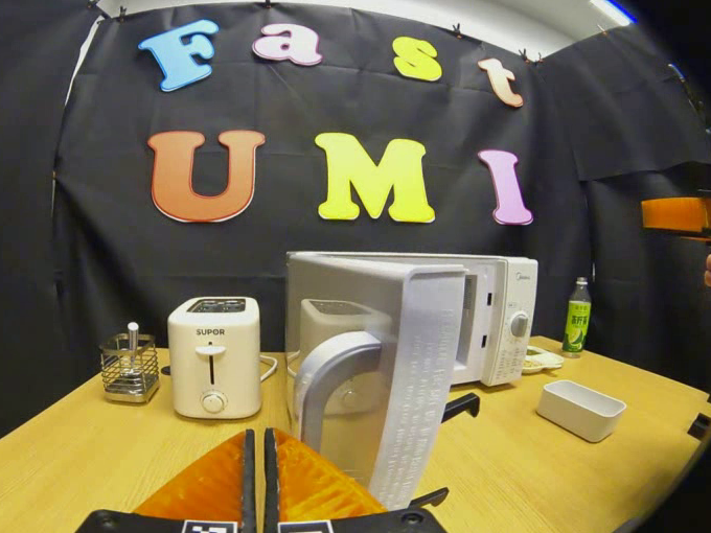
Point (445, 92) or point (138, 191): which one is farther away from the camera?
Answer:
point (445, 92)
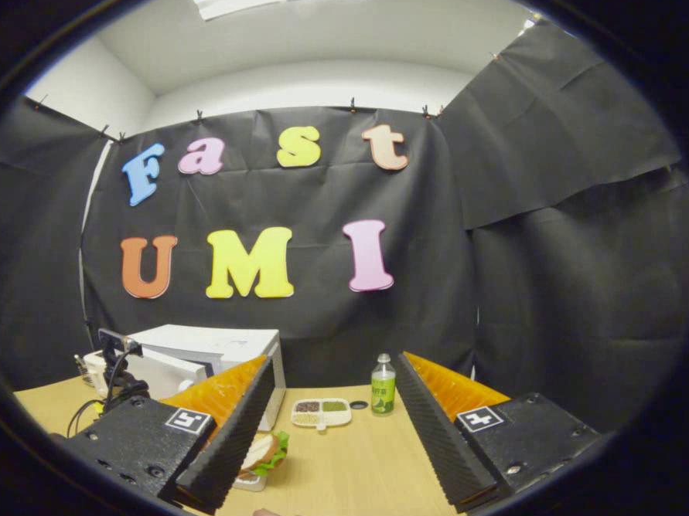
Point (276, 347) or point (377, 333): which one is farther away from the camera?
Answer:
point (377, 333)
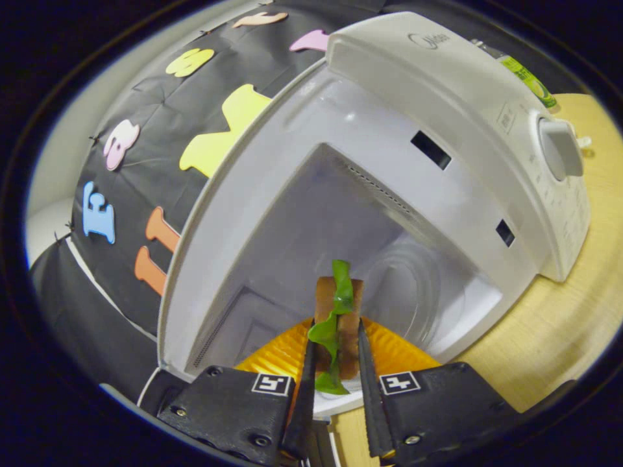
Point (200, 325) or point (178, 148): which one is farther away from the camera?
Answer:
point (178, 148)
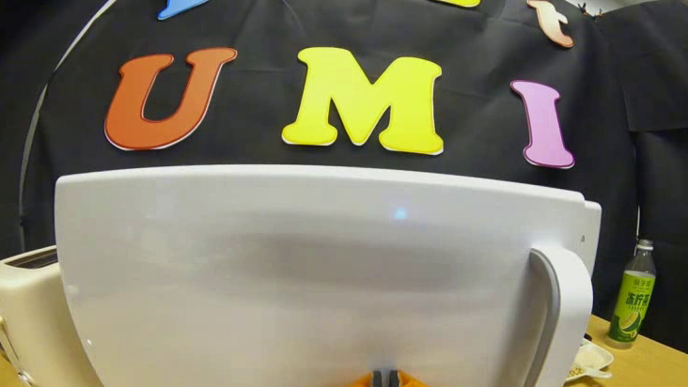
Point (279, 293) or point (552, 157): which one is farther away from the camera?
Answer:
point (552, 157)
